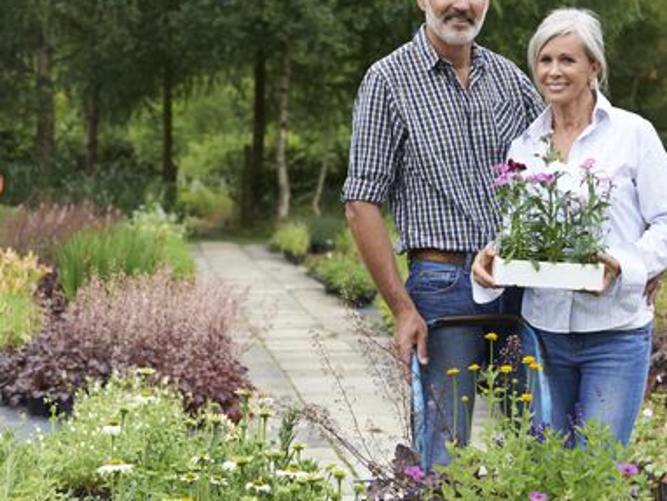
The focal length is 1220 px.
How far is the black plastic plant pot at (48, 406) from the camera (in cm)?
602.7
